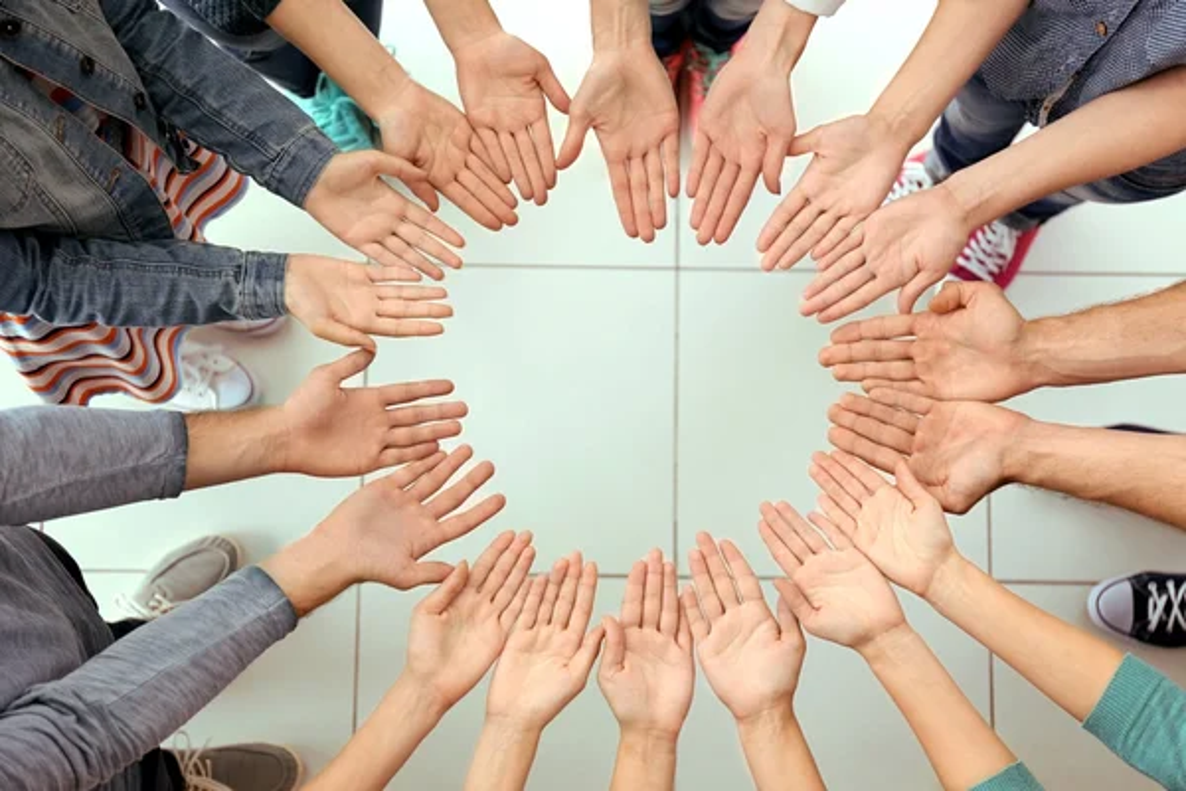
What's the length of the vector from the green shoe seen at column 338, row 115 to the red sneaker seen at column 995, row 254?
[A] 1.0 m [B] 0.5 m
[A]
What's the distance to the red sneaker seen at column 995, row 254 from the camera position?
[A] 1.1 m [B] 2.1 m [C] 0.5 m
[B]
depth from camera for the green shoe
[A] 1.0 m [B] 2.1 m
[B]
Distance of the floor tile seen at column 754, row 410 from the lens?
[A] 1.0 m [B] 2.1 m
[B]
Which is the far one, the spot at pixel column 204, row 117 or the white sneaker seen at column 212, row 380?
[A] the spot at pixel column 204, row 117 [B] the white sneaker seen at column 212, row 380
[B]
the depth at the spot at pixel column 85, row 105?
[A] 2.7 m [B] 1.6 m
[B]
